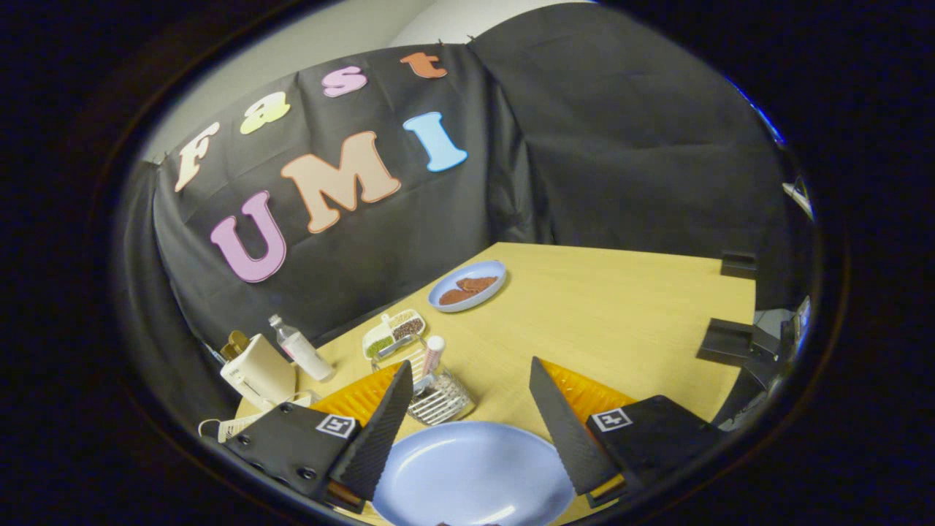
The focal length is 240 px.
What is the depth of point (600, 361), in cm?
23.5
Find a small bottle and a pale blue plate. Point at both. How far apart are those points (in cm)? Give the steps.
Small bottle: at (290, 338), depth: about 37.0 cm
Pale blue plate: at (485, 269), depth: about 62.4 cm
Difference in the image plane: about 44.2 cm
Depth difference = 62.4 - 37.0 = 25.4 cm
Straight-line distance = sqrt(difference in the image plane^2 + depth difference^2) = sqrt(44.2^2 + 25.4^2) = 51.0 cm
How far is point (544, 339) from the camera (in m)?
0.32
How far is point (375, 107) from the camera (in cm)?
66.1
